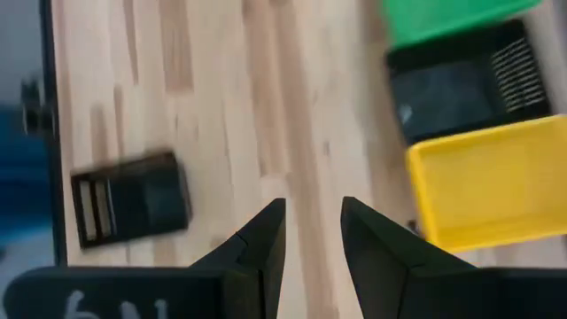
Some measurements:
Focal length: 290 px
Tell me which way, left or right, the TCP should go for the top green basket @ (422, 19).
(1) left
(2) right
2
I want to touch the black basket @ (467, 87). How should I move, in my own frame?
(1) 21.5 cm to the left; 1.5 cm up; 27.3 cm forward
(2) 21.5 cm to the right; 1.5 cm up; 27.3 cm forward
2
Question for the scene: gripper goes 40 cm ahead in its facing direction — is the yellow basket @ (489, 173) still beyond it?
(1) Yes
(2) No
2
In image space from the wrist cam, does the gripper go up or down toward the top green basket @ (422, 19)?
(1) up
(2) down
1
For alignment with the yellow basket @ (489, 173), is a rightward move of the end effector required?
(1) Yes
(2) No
1
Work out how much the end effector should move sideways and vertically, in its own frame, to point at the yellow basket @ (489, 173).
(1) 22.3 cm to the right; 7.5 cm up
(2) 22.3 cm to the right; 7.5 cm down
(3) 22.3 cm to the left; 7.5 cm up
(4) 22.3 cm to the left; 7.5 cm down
2
